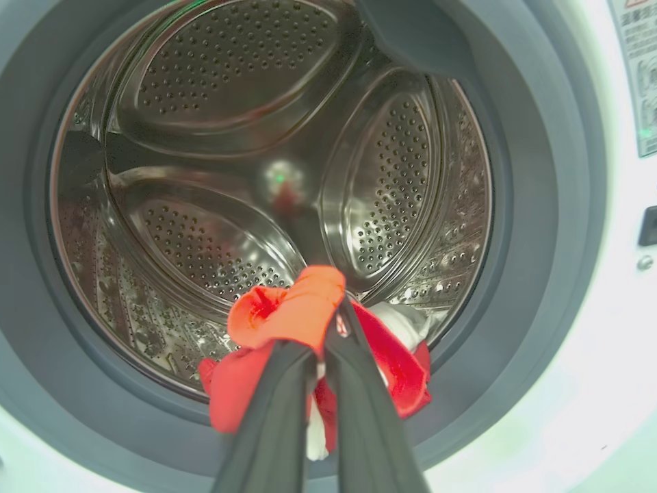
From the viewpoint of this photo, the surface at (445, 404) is 22.1 cm away.
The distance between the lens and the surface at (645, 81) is 14.5 cm.
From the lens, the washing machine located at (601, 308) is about 19.0 cm away.
